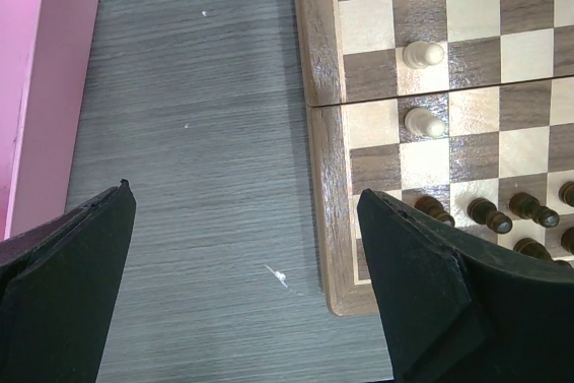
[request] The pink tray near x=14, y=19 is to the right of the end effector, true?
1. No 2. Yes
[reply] 1
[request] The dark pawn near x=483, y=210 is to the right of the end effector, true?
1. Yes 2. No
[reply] 1
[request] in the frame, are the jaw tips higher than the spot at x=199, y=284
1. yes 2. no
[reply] 1
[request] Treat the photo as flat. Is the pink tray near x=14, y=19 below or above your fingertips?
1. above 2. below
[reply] 1
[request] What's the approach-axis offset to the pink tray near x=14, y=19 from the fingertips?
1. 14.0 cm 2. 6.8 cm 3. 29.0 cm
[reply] 1
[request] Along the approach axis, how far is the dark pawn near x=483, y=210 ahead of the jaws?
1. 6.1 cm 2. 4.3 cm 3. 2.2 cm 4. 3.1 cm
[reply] 2
